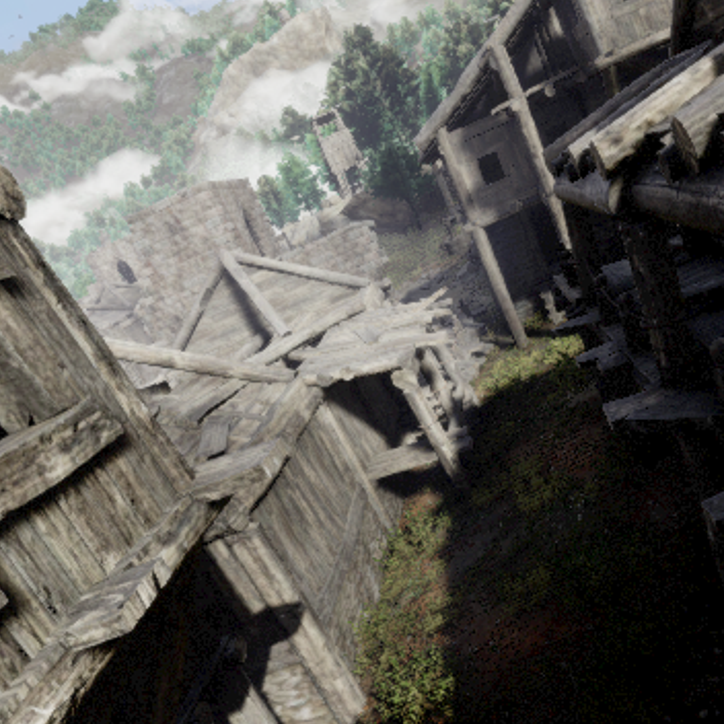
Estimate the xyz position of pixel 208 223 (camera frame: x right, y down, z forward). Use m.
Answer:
(-6.83, -6.61, 32.08)

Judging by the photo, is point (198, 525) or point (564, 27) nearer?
point (198, 525)

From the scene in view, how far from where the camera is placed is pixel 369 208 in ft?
200

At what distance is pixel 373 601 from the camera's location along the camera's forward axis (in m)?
14.2

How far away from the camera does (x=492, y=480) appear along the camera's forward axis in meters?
15.3

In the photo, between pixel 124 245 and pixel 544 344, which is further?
pixel 124 245

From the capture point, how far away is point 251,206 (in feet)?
119

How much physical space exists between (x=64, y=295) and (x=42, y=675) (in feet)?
8.42

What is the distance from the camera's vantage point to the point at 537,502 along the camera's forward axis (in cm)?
1273

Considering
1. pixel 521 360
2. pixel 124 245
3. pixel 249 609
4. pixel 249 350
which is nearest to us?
pixel 249 609

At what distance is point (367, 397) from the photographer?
1818 centimetres

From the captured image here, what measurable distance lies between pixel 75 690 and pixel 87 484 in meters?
1.25

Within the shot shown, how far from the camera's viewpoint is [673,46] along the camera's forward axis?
360 inches

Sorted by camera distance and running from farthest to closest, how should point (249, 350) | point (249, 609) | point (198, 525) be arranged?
point (249, 350)
point (249, 609)
point (198, 525)

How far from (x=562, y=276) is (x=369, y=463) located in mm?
6800

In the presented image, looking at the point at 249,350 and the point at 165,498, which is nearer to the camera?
the point at 165,498

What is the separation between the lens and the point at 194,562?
5.66 metres

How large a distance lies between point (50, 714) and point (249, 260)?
845 inches

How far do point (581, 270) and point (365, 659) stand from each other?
8.04 metres

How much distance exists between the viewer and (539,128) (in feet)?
65.6

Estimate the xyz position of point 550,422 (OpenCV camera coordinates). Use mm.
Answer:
(4761, 1493, 15992)

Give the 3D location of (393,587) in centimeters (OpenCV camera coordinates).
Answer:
(80, 465, 1424)

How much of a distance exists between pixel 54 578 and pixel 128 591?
46 cm
